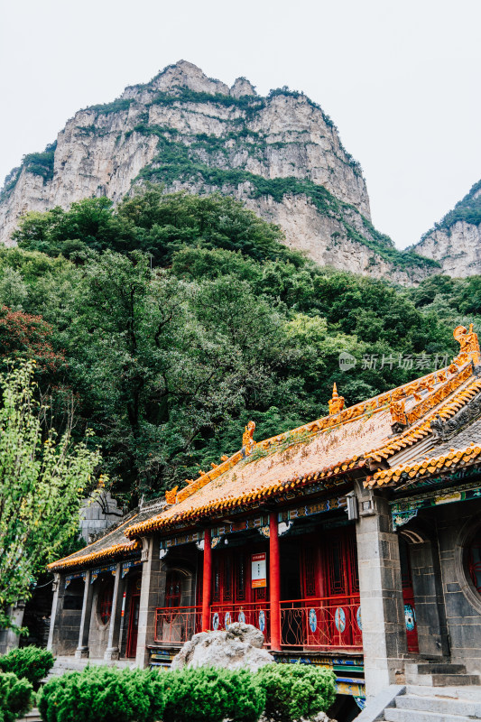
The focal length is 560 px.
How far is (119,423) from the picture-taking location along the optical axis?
23.2m

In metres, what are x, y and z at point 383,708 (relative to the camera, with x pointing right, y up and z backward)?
(1.83, -4.44, -7.13)

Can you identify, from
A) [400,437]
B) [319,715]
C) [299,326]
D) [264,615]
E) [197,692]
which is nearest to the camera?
[197,692]

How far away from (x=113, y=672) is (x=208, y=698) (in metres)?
1.14

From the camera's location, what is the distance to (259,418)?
24.5 metres

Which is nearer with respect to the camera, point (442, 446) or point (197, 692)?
point (197, 692)

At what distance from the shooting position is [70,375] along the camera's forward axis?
81.4 feet

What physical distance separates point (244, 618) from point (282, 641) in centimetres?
192

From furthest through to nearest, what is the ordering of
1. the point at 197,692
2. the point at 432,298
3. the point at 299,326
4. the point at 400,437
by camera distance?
the point at 432,298, the point at 299,326, the point at 400,437, the point at 197,692

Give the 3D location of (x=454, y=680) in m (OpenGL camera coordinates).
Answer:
(2.99, -4.46, -7.81)

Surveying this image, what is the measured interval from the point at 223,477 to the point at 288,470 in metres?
4.39

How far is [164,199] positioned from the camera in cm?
5303

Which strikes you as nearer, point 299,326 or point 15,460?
point 15,460

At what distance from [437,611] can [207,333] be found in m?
18.9

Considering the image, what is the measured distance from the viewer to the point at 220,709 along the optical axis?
6188 millimetres

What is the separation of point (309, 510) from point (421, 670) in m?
3.32

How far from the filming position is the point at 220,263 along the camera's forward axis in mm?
38188

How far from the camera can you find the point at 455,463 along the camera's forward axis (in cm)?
771

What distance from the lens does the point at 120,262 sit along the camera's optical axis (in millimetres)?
23594

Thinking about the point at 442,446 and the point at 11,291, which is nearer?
the point at 442,446

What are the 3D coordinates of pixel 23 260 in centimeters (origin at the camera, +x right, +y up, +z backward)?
(-1448, 673, -3734)

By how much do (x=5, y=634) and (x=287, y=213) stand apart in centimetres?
6828

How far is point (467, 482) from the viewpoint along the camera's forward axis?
841cm
